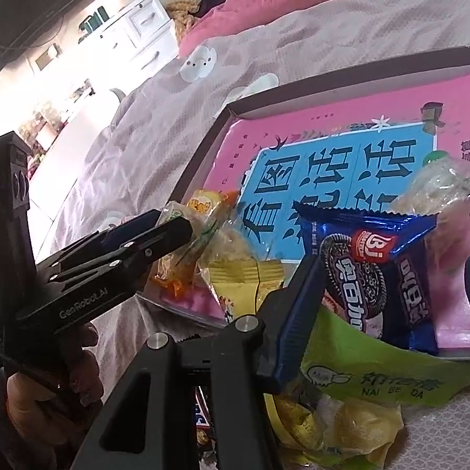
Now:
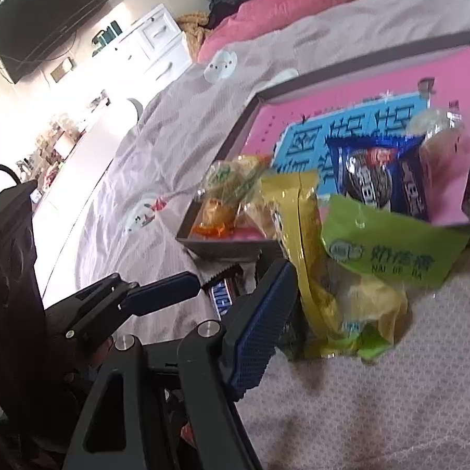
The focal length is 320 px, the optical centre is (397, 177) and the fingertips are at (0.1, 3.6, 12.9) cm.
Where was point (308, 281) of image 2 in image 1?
[276, 402]
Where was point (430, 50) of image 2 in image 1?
[438, 66]
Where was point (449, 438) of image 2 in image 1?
out of view
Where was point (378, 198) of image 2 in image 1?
[366, 304]
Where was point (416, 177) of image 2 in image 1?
[419, 275]
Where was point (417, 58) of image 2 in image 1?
[422, 75]
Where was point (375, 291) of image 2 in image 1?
[365, 424]
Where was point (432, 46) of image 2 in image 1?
[441, 61]
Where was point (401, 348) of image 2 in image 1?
out of view
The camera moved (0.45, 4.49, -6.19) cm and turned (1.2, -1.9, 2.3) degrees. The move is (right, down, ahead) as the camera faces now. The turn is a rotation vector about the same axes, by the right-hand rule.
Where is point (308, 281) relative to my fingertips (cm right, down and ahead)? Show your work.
Same point in image 1: (276, 402)
Lens distortion: too large to triangulate
Depth by eye ≈ 16.7 cm
Right of the camera ≈ -4.9 cm
Down from the camera ≈ 5.8 cm
Offset = (right, down, depth) − fingertips = (-4.9, 5.8, 16.7) − (0.1, 3.6, 12.9) = (-5.0, 2.2, 3.8) cm
Between the fingers? no
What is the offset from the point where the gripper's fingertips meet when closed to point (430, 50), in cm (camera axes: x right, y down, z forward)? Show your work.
Same point in image 1: (438, 66)
Lens distortion: too large to triangulate
Depth by eye ≈ 32.0 cm
Right of the camera ≈ 3.5 cm
Down from the camera ≈ -13.5 cm
Offset = (right, down, depth) − fingertips = (3.5, -13.5, 32.0) − (0.1, 3.6, 12.9) = (3.4, -17.1, 19.1) cm
Between the fingers? no
